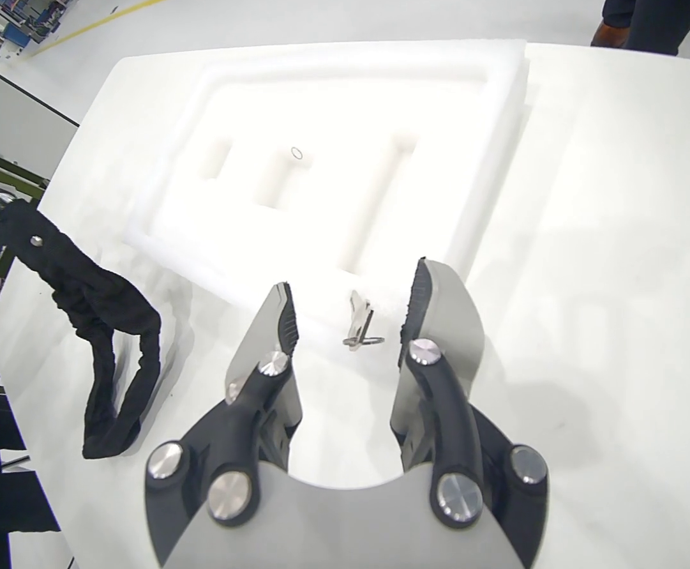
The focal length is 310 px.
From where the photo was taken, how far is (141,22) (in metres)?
2.52

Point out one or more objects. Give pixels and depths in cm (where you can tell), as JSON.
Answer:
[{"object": "small silver key", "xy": [357, 326]}, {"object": "white foam tray", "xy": [357, 76], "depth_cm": 21.3}]

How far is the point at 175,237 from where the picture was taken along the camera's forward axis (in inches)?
10.42

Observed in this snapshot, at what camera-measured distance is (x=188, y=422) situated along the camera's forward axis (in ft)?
0.85

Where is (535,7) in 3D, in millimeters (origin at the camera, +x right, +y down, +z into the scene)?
(604, -884, 890)

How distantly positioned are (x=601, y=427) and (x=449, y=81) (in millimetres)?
206

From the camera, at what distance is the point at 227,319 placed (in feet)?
0.87

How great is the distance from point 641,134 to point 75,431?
1.877 ft

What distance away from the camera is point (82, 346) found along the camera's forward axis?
0.37 m

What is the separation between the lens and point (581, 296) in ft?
0.50

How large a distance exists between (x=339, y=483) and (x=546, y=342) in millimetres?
150

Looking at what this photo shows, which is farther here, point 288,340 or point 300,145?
point 300,145

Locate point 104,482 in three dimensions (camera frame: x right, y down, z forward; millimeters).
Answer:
(-243, 199, 295)

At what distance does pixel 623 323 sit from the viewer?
0.464 feet

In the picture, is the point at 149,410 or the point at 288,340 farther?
the point at 149,410

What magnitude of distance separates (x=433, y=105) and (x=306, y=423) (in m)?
0.22

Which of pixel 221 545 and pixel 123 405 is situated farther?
pixel 123 405

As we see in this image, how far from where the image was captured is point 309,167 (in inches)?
9.51
